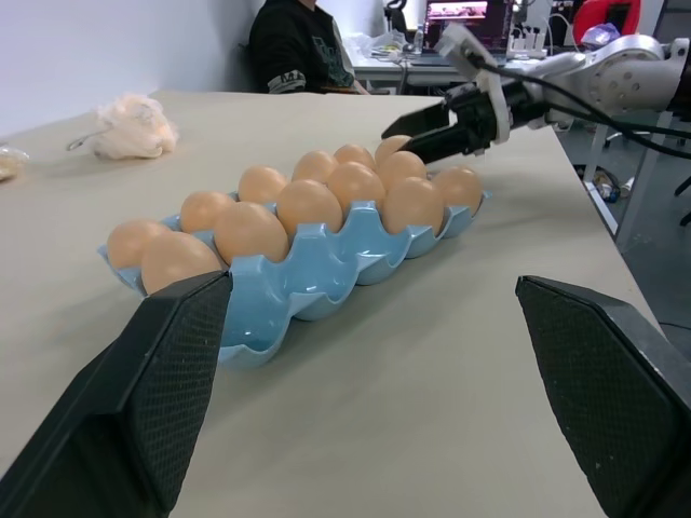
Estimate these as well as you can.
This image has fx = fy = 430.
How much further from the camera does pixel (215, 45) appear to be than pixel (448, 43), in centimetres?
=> approx. 69.1 cm
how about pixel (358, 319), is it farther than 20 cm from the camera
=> yes
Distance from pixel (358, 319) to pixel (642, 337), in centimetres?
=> approx. 17.5 cm
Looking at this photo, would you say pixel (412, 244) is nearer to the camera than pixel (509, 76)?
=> yes
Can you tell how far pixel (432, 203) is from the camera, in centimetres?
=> approx. 26.4 cm
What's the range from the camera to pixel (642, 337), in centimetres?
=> approx. 6.7 cm
